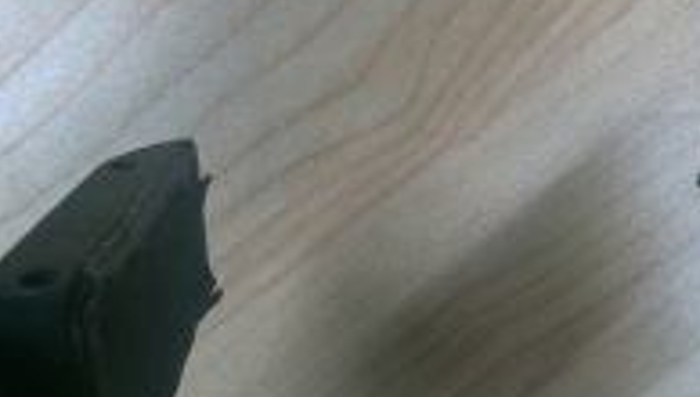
Prompt: How much further away from here is point (16,110) than point (131,369), in m? A rough figure will do.
Response: roughly 0.05 meters

Prompt: How much further away from here is point (647,232) than point (19,362), in m? A rough figure will do.
Response: roughly 0.05 meters

Prompt: Depth estimate for point (315,283), please. (in m) A rough figure will do.
Response: roughly 0.13 meters

